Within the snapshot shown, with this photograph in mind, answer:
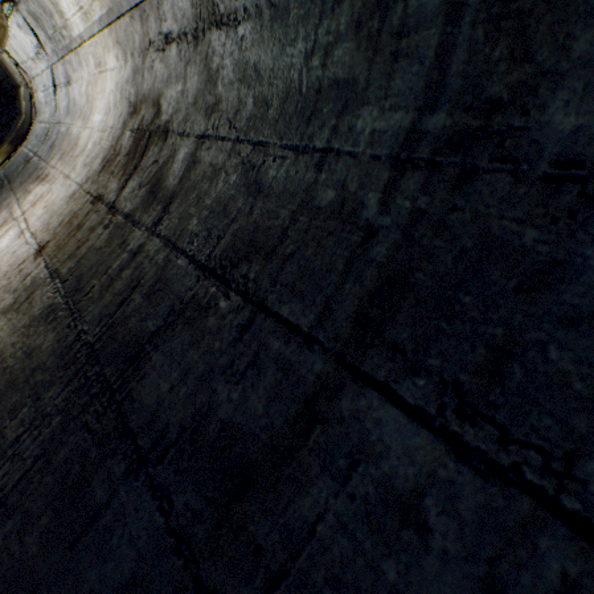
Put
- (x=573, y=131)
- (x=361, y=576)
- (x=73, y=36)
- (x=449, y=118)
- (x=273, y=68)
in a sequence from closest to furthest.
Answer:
(x=361, y=576)
(x=573, y=131)
(x=449, y=118)
(x=273, y=68)
(x=73, y=36)

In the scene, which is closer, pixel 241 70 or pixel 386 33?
pixel 386 33

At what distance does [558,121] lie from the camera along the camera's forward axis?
49 centimetres

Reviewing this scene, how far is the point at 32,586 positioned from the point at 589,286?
0.91 meters

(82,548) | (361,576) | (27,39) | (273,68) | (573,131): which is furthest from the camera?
(27,39)

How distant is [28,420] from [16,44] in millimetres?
5094

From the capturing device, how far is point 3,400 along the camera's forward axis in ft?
3.86

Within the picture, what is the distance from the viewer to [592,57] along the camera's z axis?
1.54 feet

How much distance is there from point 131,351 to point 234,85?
0.75 m

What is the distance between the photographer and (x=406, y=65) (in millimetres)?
674

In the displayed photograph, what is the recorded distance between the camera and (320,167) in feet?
2.62

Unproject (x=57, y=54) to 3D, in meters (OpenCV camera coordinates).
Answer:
(-1.84, -1.87, 3.19)

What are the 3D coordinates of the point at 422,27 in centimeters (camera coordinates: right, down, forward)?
(20, -42, 65)

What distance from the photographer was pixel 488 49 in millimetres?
565

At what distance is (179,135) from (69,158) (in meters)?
1.66

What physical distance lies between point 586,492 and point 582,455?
3 centimetres

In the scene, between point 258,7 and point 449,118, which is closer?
point 449,118

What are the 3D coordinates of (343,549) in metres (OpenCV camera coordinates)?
(0.05, 0.27, 0.47)

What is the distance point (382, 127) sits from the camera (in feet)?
2.30

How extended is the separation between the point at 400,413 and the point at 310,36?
0.78 metres

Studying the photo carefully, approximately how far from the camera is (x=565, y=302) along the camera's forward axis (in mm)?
442

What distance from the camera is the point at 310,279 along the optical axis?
712mm
